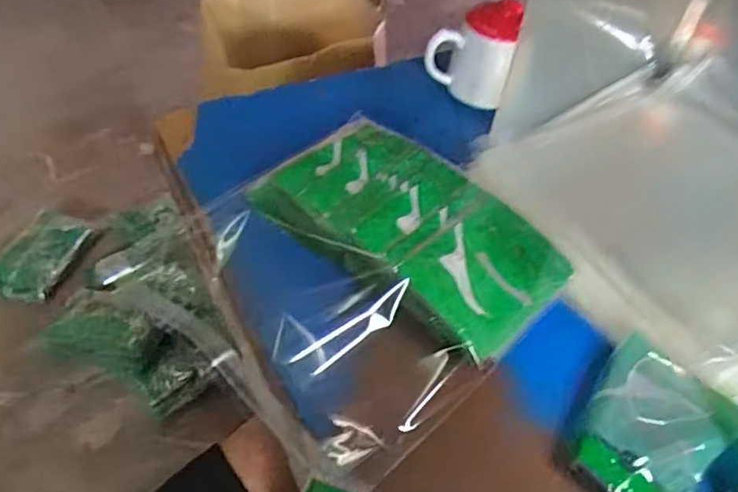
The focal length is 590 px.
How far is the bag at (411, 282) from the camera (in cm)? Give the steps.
Edges: (317, 471), (554, 246)
True span ≈ 28.1 cm
Span in pixels = √((554 − 317)² + (471 − 246)²) = 327 px
Distance from the camera = focal length × true span ÷ span in pixels = 590 × 28.1 ÷ 327 = 50.7 cm
